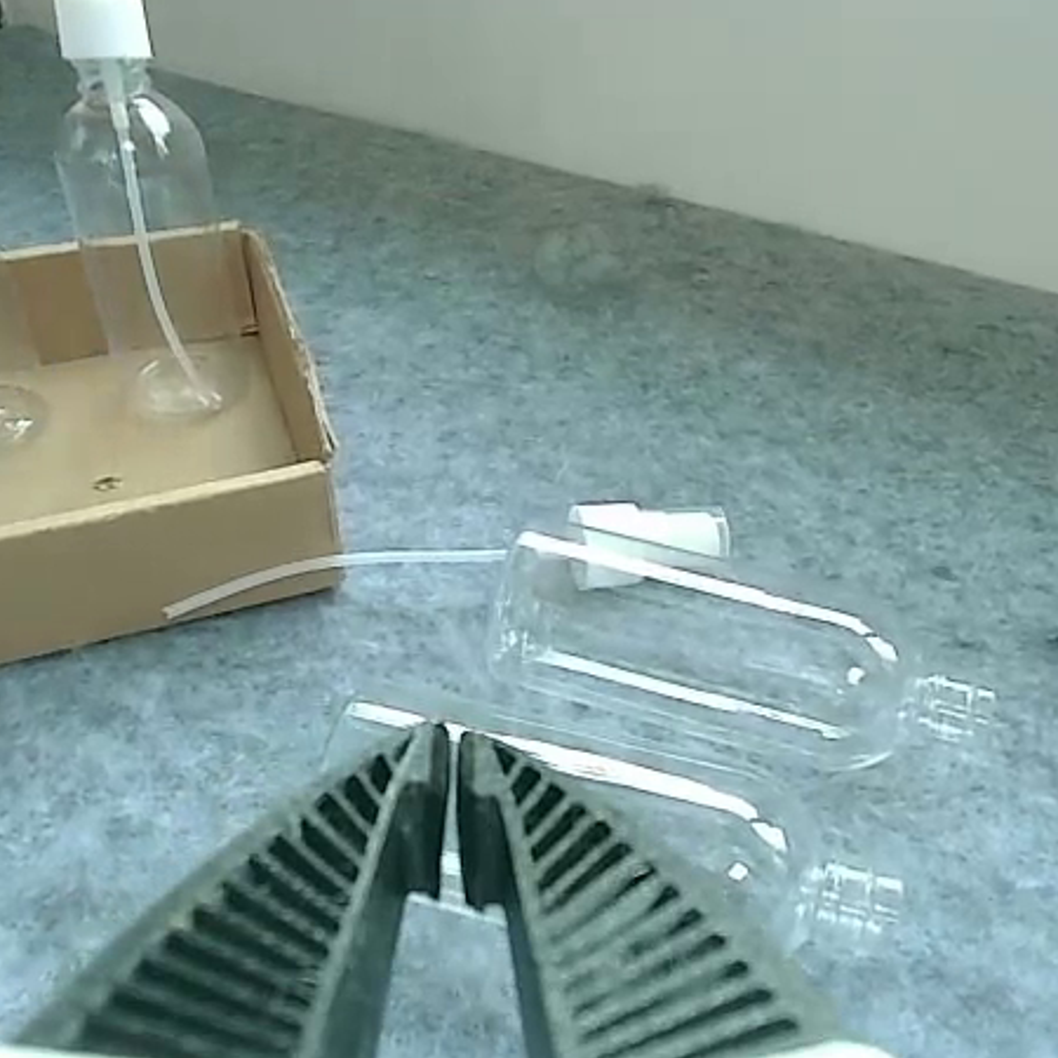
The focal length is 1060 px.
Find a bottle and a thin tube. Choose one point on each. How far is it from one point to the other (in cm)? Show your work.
Bottle: at (130, 158), depth ≈ 28.9 cm
Thin tube: at (306, 567), depth ≈ 27.1 cm
Gap in the image plane ≈ 12.2 cm
Depth gap = 28.9 − 27.1 = 1.8 cm
Straight-line distance = √(gap in the image plane² + depth gap²) = √(12.2² + 1.8²) = 12.3 cm
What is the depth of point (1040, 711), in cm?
25.6
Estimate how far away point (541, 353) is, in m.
0.38
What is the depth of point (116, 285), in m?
0.31
